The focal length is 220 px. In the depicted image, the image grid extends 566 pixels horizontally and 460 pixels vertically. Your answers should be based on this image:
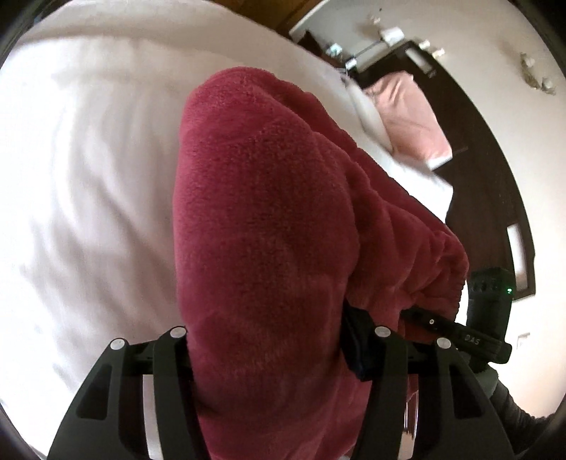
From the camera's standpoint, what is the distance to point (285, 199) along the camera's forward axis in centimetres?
7.6

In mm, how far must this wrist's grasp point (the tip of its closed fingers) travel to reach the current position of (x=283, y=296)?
61

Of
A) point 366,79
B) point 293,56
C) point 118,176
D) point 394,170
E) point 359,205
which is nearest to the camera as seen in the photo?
point 359,205

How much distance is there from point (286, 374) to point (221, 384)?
0.078 feet

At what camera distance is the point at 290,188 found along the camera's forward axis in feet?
0.251

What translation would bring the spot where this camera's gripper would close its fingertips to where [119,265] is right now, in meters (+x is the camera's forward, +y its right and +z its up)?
(0.026, -0.145, 0.006)

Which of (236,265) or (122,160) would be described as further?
(122,160)

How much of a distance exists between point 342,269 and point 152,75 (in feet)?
1.073

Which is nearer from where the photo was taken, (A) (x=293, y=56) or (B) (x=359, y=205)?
(B) (x=359, y=205)

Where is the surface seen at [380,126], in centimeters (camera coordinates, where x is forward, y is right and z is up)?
(100.5, 55.1, 59.0)

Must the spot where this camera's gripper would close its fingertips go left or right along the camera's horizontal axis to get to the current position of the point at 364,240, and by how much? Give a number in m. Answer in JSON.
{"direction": "right", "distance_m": 0.049}

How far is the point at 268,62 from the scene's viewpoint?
0.677 metres

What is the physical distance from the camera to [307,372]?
0.073m

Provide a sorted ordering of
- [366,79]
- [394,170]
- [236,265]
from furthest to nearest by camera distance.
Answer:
1. [366,79]
2. [394,170]
3. [236,265]

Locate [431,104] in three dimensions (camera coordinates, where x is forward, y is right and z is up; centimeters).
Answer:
(87.5, 88.0, 75.4)

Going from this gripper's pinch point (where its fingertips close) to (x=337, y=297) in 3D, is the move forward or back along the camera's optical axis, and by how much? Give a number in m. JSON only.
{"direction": "back", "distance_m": 0.042}

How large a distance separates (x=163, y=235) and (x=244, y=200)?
15.4 cm

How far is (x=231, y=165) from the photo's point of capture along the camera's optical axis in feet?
0.235

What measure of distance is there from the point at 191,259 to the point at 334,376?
8.1 centimetres

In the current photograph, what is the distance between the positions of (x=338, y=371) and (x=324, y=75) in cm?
133.7

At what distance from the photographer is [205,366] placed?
63mm

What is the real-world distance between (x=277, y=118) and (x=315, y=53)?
1717 millimetres

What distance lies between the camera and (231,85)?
0.078 m

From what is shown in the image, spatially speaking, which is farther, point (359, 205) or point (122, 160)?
point (122, 160)

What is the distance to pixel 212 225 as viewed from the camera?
0.071 metres

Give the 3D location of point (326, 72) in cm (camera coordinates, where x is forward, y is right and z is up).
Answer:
(103.6, 27.8, 98.0)

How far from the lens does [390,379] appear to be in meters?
0.050
